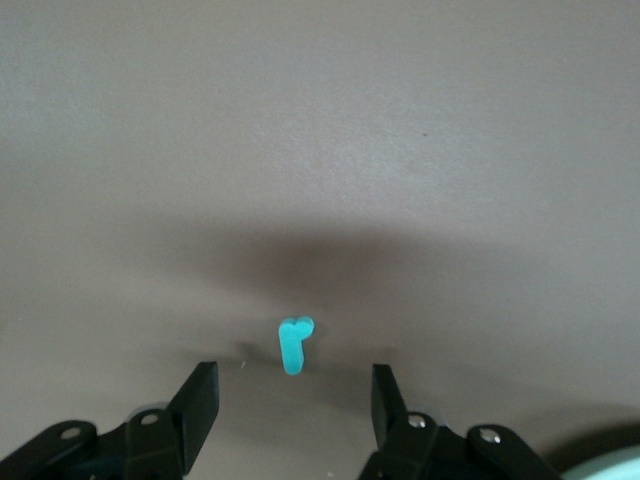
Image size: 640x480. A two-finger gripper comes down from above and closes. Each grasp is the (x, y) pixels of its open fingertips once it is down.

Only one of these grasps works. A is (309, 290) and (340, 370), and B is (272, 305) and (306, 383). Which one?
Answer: B

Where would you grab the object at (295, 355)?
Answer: [[287, 273], [298, 412]]

